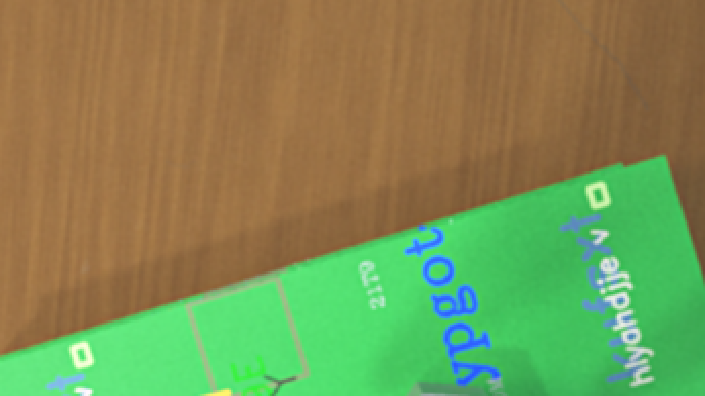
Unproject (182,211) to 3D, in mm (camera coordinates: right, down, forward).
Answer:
(-45, 4, 221)

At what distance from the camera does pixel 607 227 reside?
7.66 inches

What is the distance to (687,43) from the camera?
0.225m

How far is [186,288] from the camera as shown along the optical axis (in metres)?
0.221

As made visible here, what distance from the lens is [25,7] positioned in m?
0.221

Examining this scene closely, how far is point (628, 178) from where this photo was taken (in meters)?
0.195

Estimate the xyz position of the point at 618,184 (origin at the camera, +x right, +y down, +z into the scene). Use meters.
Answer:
(0.060, -0.003, 0.195)

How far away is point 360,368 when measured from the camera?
0.632 ft

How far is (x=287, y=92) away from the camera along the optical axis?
0.730 feet

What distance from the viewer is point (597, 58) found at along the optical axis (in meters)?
0.225

